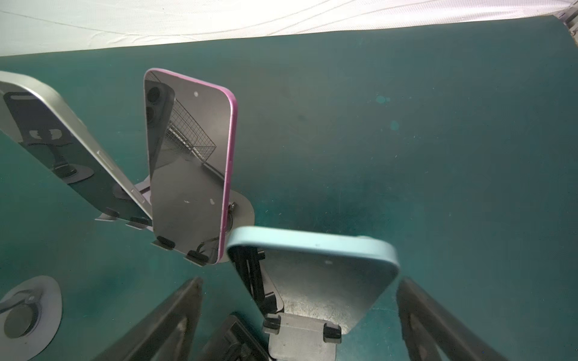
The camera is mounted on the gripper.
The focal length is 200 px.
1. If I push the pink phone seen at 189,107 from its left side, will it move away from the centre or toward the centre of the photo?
Toward the centre
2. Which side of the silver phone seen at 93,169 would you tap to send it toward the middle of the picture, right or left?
Left
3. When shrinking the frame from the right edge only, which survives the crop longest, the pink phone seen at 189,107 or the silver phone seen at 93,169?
The silver phone
